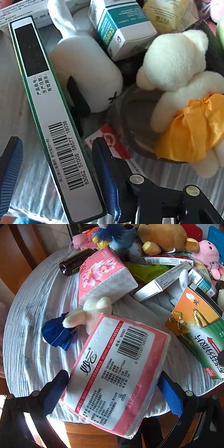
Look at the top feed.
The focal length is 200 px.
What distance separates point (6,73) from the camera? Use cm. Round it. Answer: 19 centimetres
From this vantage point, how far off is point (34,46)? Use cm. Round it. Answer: 12 centimetres
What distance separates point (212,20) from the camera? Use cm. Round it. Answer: 20 centimetres
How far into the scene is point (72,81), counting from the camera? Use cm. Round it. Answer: 14 centimetres
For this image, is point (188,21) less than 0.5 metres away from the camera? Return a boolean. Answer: true
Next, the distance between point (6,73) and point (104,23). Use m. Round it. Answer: 0.12 metres
